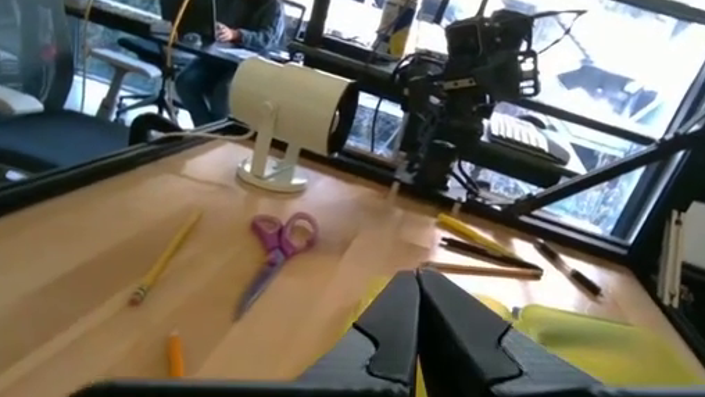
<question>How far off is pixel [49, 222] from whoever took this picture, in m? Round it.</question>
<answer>0.42</answer>
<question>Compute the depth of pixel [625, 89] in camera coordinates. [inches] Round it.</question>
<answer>105</answer>
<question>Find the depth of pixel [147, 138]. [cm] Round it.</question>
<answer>67</answer>
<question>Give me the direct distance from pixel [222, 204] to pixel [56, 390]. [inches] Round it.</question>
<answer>12</answer>
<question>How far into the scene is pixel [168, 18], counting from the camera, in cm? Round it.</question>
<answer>225</answer>
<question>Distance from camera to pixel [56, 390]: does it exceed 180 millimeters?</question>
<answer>Yes.</answer>
